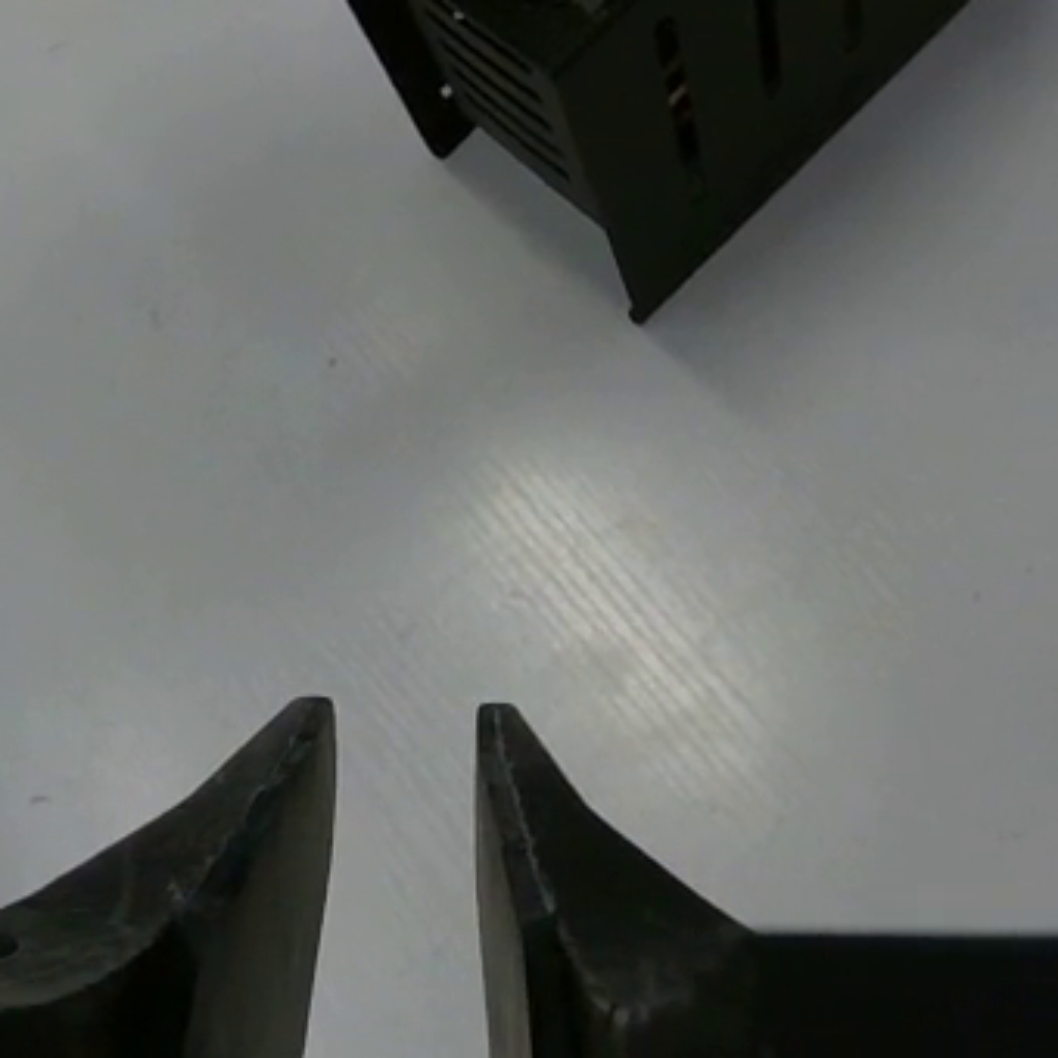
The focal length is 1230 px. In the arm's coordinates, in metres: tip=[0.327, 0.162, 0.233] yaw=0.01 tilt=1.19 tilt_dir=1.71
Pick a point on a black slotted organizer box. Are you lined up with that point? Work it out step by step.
Black slotted organizer box: at (664, 17)
Spot straight below the gripper: (649, 859)
Error right in the image ≈ 0.029 m
Error up in the image ≈ 0.183 m
Image right, in the arm's axes = (cos(yaw), sin(yaw)) = (cos(0.01), sin(0.01)) = (1.000, 0.010)
Image up, in the arm's axes = (-sin(yaw), cos(yaw)) = (-0.010, 1.000)
Move = error right × image right + error up × image up = 0.029 × (1.000, 0.010) + 0.183 × (-0.010, 1.000) = (0.027, 0.183) m
New position = tip + move = (0.327, 0.162) + (0.027, 0.183) = (0.354, 0.345) m
Distance to move = √(0.027² + 0.183²) = 0.185 m
Lined up (within 0.02 m)? 0.185 ≥ 0.02, so no
